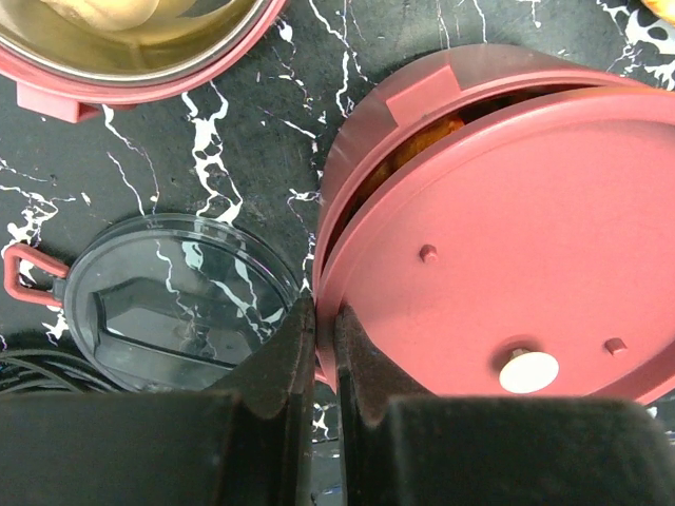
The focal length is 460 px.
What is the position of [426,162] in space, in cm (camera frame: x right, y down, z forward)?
(2.1, -2.2, 11.0)

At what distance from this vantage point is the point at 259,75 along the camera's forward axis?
216mm

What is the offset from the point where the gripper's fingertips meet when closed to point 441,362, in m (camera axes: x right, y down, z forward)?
(0.041, 0.020, 0.013)

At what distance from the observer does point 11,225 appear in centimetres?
25.4

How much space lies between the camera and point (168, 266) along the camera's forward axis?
0.269 metres

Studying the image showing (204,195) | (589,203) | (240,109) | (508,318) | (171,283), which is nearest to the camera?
(589,203)

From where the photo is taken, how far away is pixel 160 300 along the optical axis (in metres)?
0.281

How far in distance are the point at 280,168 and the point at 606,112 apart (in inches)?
6.43

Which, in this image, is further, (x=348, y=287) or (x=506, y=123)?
(x=348, y=287)

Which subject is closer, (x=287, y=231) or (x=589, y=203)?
(x=589, y=203)

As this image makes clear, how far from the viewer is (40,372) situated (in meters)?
0.294

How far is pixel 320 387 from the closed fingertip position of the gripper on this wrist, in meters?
0.190

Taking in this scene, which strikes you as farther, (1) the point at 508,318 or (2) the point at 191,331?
(2) the point at 191,331

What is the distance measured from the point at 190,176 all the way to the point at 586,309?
194mm

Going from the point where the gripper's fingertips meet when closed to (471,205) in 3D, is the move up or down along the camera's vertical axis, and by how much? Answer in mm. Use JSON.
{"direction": "up", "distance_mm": 32}

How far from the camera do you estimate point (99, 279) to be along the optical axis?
25.9 centimetres

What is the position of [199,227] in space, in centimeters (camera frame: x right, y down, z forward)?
(-7.7, -1.4, 25.6)

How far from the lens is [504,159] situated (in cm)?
11.8

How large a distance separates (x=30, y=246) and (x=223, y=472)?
11.10 inches

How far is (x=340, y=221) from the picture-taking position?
0.139 meters

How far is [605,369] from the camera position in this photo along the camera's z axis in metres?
0.173

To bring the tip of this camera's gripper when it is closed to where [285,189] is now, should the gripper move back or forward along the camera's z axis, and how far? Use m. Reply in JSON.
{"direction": "forward", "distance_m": 0.097}

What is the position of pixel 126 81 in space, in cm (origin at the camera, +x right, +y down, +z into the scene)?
(-7.4, -6.0, 15.9)

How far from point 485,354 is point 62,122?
8.83 inches

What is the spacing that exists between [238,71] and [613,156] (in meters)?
0.163

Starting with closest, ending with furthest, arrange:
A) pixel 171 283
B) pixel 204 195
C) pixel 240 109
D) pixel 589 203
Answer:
1. pixel 589 203
2. pixel 240 109
3. pixel 204 195
4. pixel 171 283

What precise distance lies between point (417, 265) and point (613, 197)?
58 millimetres
